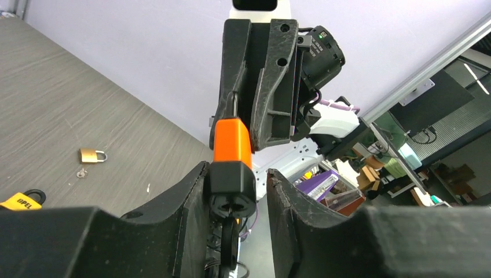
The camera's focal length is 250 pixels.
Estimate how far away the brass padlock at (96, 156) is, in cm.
53.8
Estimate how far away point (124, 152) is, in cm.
63.9
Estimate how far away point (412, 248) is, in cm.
3.3
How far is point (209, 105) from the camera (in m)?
0.849
